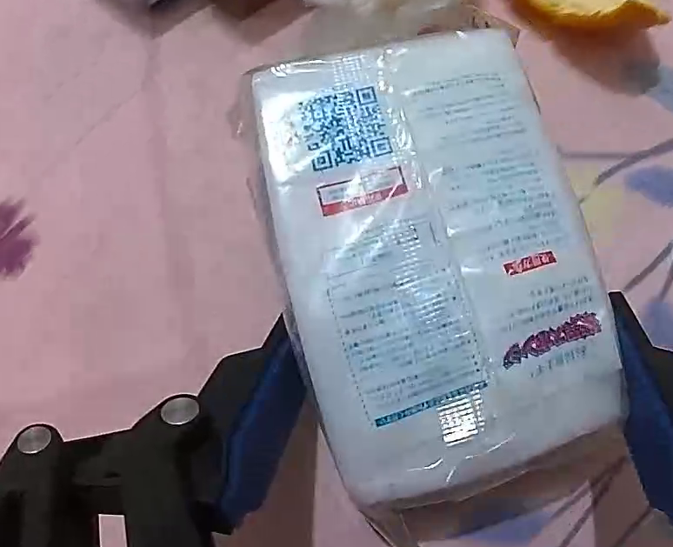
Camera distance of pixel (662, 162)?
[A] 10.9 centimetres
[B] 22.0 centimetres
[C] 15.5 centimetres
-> C
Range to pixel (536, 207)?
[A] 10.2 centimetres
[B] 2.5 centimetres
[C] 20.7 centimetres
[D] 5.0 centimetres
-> A
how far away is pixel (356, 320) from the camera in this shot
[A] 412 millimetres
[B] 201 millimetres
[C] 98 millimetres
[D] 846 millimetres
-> C
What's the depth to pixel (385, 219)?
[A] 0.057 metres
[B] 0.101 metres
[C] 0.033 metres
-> B
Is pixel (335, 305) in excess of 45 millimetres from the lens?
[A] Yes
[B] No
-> A
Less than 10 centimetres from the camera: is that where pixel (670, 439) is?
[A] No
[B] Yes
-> B
